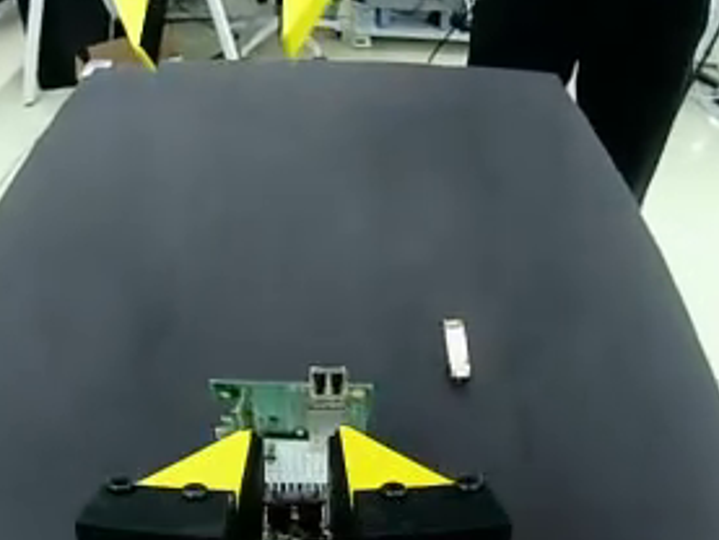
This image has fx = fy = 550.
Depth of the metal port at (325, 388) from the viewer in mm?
203 mm, roughly.
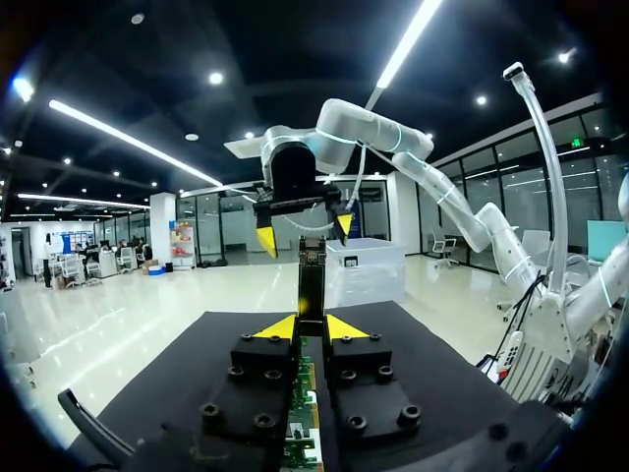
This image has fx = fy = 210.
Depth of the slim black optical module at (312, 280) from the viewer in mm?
119 mm, roughly.
